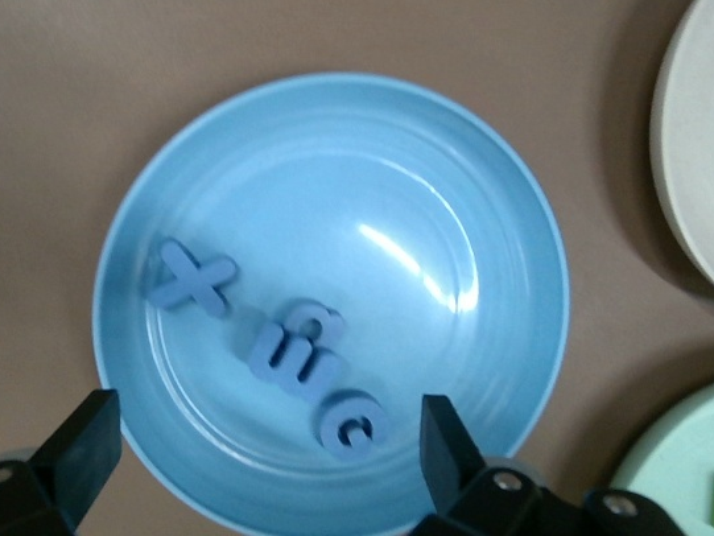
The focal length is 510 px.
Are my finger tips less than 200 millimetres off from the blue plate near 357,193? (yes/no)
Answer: yes
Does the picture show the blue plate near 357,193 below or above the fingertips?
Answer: above
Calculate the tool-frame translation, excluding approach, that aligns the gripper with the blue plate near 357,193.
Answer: right 33 millimetres, up 70 millimetres
